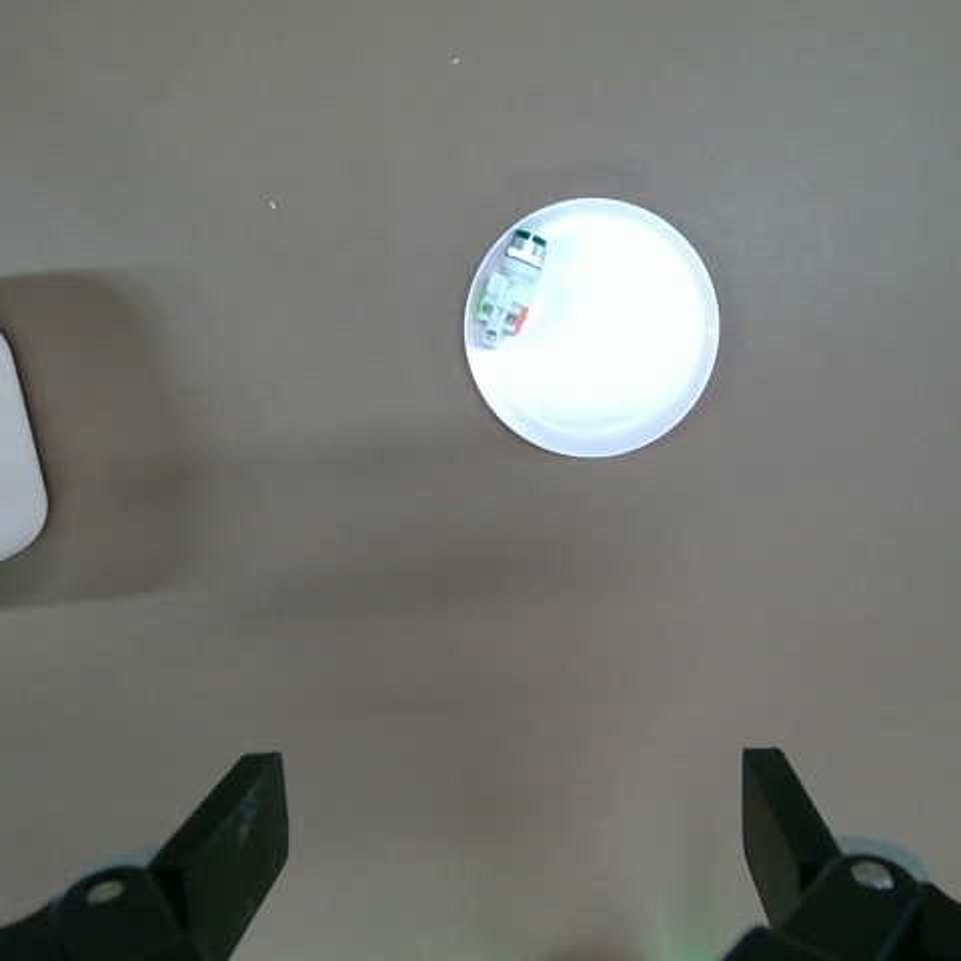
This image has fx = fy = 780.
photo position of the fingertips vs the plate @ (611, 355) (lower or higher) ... lower
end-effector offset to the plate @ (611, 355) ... 50mm to the right; 106mm up; 432mm forward
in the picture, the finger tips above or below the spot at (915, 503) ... below
